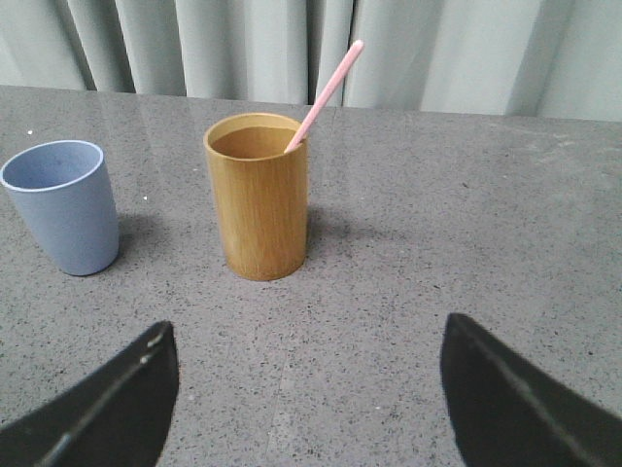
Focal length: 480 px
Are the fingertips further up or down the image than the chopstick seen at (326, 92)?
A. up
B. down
B. down

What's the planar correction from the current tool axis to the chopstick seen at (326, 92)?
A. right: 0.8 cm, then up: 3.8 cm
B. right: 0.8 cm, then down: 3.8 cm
A. right: 0.8 cm, then up: 3.8 cm

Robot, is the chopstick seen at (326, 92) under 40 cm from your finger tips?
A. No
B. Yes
B. Yes

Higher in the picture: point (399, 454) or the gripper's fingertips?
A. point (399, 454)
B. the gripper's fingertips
B. the gripper's fingertips

